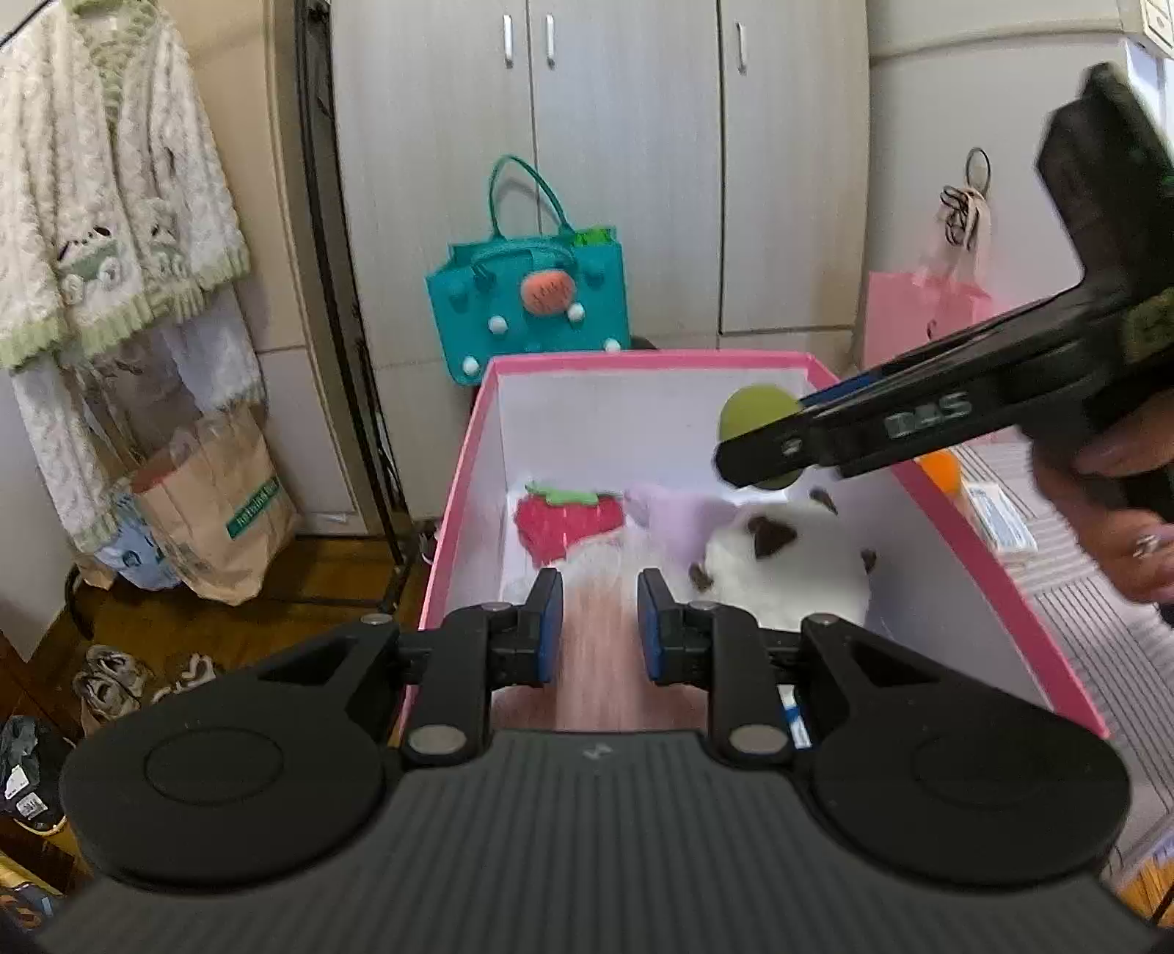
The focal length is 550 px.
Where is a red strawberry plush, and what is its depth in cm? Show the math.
Position in the image: (565, 517)
Edges: (518, 537), (599, 493)
Span in pixels = sqrt((599 - 518)**2 + (537 - 493)**2) = 92 px
True span ~ 5.3 cm
Depth = focal length * true span / span in pixels = 550 * 5.3 / 92 = 31.7 cm
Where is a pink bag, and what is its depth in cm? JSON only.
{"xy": [924, 315], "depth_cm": 79.6}
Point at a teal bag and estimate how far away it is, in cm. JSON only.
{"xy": [529, 309], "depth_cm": 78.5}
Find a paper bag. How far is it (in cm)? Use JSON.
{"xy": [219, 505], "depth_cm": 88.3}
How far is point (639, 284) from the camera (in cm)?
102.2
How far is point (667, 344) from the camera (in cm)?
109.9
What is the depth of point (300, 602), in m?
1.16
